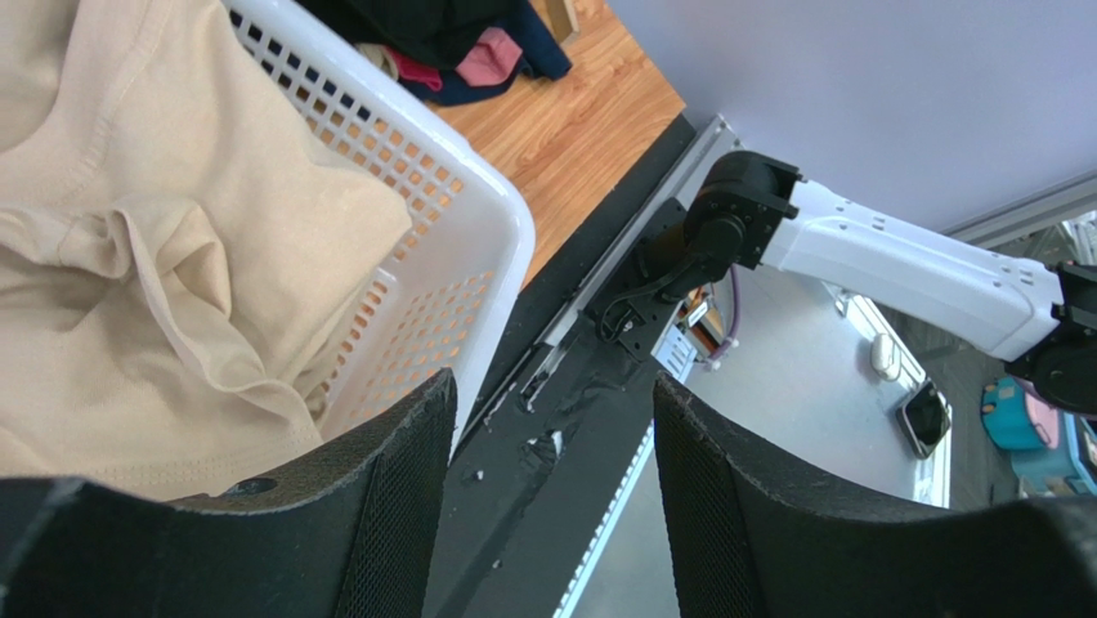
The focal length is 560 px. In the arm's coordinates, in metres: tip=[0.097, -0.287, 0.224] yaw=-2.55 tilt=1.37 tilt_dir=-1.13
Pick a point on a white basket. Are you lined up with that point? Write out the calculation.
White basket: pixel (435, 308)
Going straight down, the gripper lands at: (334, 482)
Offset right in the picture ≈ 0.030 m
Offset up in the picture ≈ 0.098 m
Picture right, in the arm's axes = (cos(yaw), sin(yaw)) = (cos(-2.55), sin(-2.55)) = (-0.830, -0.558)
Picture up, in the arm's axes = (-sin(yaw), cos(yaw)) = (0.558, -0.830)
Move = offset right × picture right + offset up × picture up = 0.030 × (-0.830, -0.558) + 0.098 × (0.558, -0.830) = (0.030, -0.098) m
Goal = tip + move = (0.097, -0.287) + (0.030, -0.098) = (0.127, -0.385) m
Distance to move = √(0.030² + (-0.098)²) = 0.102 m
Lined up (within 0.02 m)? 0.102 ≥ 0.02, so no
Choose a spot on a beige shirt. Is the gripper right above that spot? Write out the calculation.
Beige shirt: pixel (200, 234)
Going straight down, the gripper lands at: (334, 482)
Offset right in the picture ≈ -0.093 m
Offset up in the picture ≈ 0.080 m
Picture right, in the arm's axes = (cos(yaw), sin(yaw)) = (cos(-2.55), sin(-2.55)) = (-0.830, -0.558)
Picture up, in the arm's axes = (-sin(yaw), cos(yaw)) = (0.558, -0.830)
Move = offset right × picture right + offset up × picture up = -0.093 × (-0.830, -0.558) + 0.080 × (0.558, -0.830) = (0.122, -0.015) m
Goal = tip + move = (0.097, -0.287) + (0.122, -0.015) = (0.219, -0.302) m
Distance to move = √(0.122² + (-0.015)²) = 0.123 m
Lined up (within 0.02 m)? 0.123 ≥ 0.02, so no
